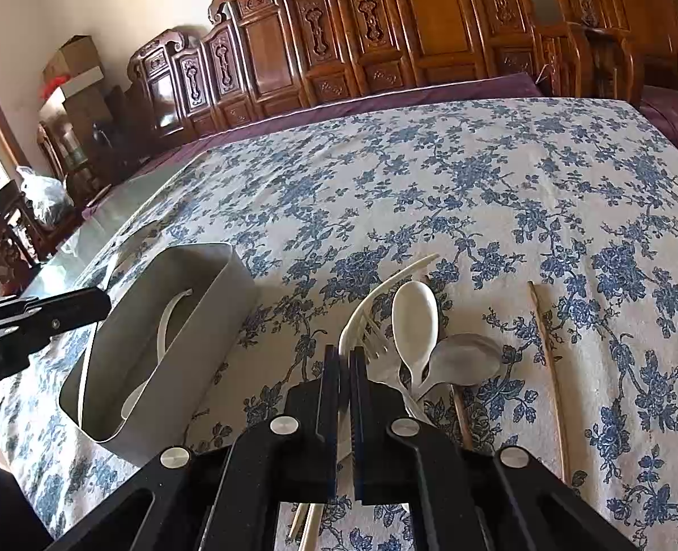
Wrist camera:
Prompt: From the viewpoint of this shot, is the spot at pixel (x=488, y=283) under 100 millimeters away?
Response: no

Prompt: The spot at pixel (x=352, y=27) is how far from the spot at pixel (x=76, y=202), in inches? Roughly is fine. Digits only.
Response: 64

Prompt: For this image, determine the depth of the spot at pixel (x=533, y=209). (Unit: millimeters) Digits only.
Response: 298

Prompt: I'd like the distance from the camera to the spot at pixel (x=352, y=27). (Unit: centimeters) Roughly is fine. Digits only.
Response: 107

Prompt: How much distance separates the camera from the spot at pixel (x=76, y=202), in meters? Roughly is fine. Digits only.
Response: 1.48

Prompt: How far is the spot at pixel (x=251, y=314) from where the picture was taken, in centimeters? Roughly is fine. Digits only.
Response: 31

